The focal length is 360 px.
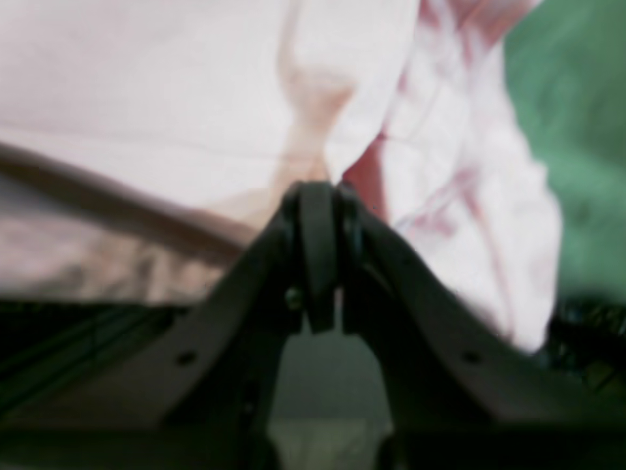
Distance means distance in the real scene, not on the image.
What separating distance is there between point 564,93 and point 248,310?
20.1 centimetres

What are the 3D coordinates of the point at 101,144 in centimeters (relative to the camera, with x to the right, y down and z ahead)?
(-8.4, -3.6, 14.7)

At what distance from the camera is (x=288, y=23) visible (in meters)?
0.17

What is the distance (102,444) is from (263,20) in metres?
0.18

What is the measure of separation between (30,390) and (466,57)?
18.49 inches

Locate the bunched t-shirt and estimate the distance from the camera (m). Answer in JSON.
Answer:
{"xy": [110, 97], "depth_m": 0.157}

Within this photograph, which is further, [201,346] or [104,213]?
[104,213]

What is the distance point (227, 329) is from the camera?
0.215ft

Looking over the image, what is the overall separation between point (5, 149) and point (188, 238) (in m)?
0.07

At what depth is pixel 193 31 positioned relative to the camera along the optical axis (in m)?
0.17

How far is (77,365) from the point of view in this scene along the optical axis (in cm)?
44.0

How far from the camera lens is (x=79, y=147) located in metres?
0.15

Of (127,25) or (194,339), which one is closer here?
(194,339)

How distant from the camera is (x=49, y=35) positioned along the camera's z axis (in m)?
0.16

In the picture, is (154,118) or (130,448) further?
(154,118)

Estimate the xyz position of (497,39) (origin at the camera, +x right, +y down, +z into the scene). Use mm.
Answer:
(91, -96, 171)

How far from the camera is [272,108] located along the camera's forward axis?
156 mm

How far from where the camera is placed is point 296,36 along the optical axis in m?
0.16
